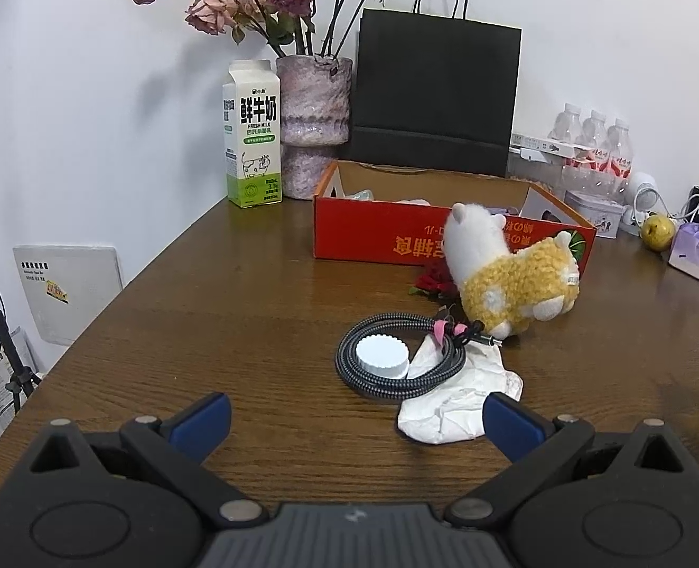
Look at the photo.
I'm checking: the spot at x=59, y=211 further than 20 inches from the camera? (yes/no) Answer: yes
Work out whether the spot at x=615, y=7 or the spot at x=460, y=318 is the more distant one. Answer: the spot at x=615, y=7
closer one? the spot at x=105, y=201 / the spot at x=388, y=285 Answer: the spot at x=388, y=285
